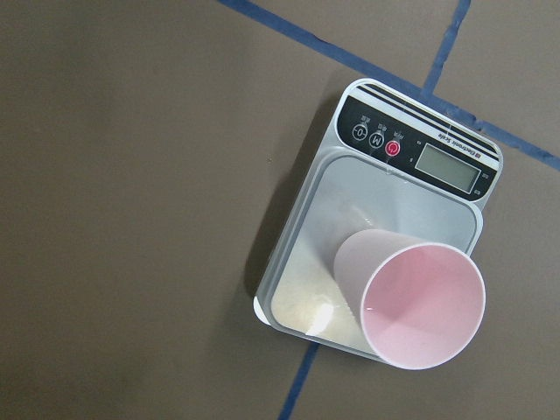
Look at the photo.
**Question:** Taking depth into account, what's the distance between the point at column 313, row 62 and the point at column 401, row 95?
(a) 7.1 centimetres
(b) 4.8 centimetres
**Answer:** (a) 7.1 centimetres

**Question:** Please determine how far apart the point at column 89, row 250 and the point at column 297, row 57 are.
(a) 13.7 centimetres
(b) 21.6 centimetres
(c) 34.2 centimetres
(d) 54.0 centimetres
**Answer:** (b) 21.6 centimetres

**Question:** If I'm looking through this camera, how far away is the point at column 298, row 164?
(a) 32.4 centimetres
(b) 76.2 centimetres
(c) 116.7 centimetres
(d) 49.7 centimetres
**Answer:** (a) 32.4 centimetres

**Question:** what depth is the point at column 313, row 62 at
(a) 31.0 centimetres
(b) 56.1 centimetres
(c) 17.1 centimetres
**Answer:** (a) 31.0 centimetres

**Question:** What is the distance between the camera and the point at column 118, row 295?
(a) 16.5 centimetres
(b) 32.2 centimetres
**Answer:** (b) 32.2 centimetres

**Question:** How far is the point at column 306, row 119 from where the picture was taken?
(a) 31.8 centimetres
(b) 18.0 centimetres
**Answer:** (a) 31.8 centimetres

